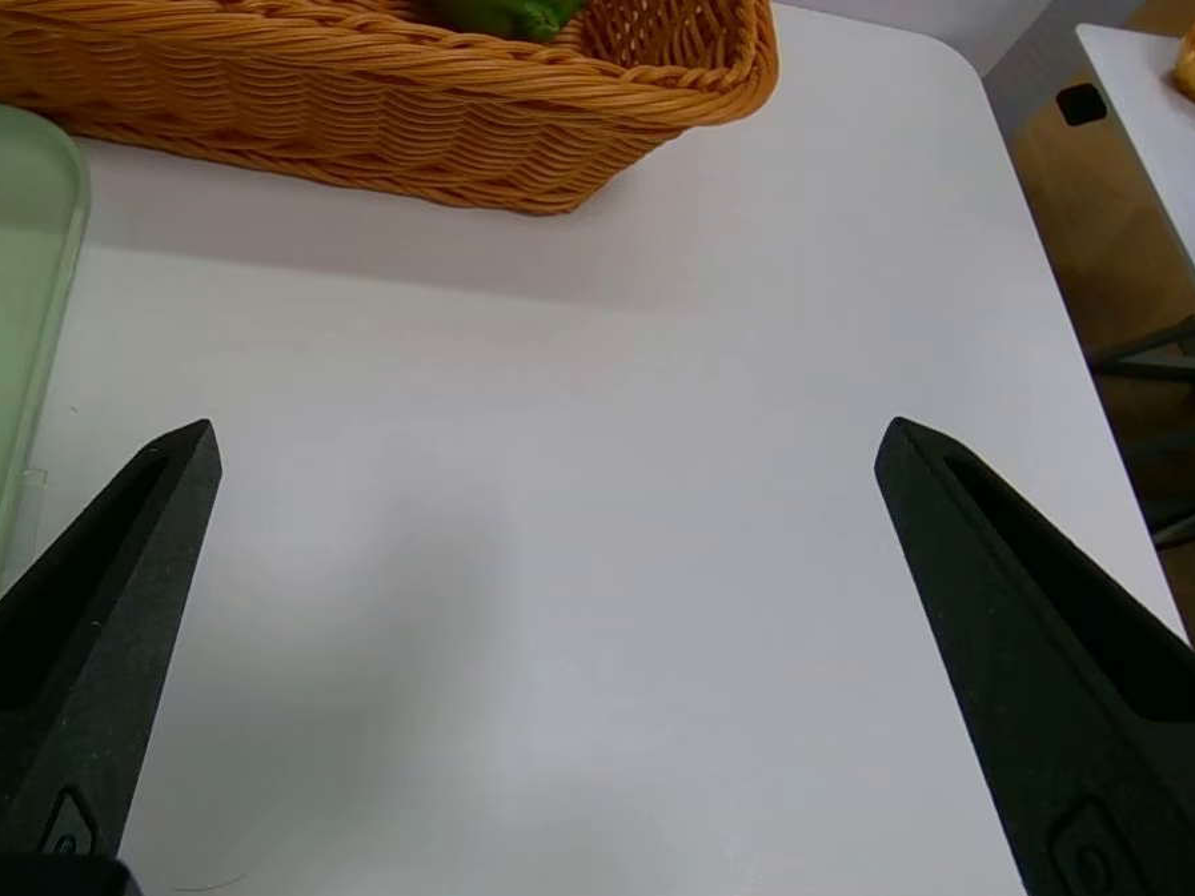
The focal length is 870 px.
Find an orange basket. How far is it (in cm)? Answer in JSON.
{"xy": [359, 108], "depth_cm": 27.8}
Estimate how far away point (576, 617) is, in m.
0.270
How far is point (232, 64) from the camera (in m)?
0.258
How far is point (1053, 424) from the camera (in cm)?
35.3
